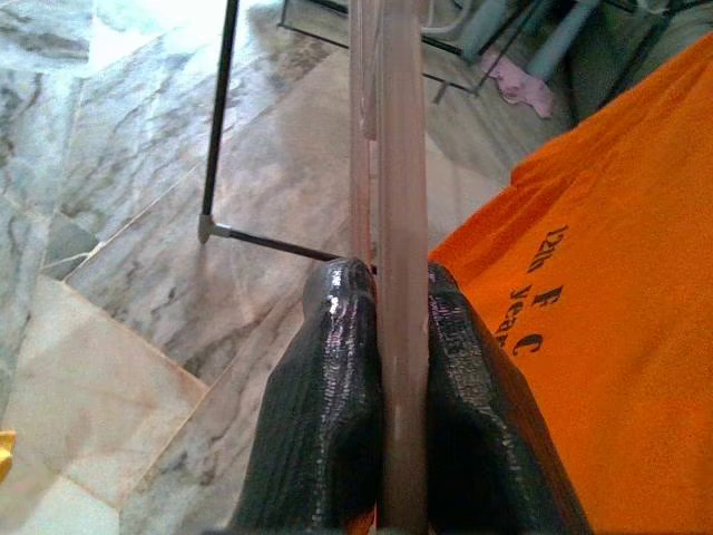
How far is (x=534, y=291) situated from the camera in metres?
0.28

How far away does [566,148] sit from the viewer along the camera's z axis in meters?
0.36

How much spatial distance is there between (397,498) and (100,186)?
95.4 cm

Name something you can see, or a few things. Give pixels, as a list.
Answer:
- pale pink hanger (391, 166)

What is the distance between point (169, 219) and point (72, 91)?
1.163 ft

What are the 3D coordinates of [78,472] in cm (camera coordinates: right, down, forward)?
(-40.5, 30.4, 66.0)

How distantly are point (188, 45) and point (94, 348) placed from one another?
0.74m

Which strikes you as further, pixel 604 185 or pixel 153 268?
pixel 153 268

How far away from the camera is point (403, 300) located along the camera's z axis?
0.07 meters

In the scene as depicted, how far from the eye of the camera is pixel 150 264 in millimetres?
822

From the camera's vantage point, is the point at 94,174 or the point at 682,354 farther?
the point at 94,174

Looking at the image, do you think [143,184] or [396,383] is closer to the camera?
[396,383]

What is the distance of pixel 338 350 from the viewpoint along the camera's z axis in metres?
0.06

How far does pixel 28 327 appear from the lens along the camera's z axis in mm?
723

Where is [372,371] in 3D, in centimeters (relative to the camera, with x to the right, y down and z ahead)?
(0.2, 1.5, 6.1)

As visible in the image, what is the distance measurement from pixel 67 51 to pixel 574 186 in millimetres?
1080

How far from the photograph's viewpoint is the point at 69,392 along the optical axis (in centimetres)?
69.9

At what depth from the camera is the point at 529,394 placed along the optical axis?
6.1 cm
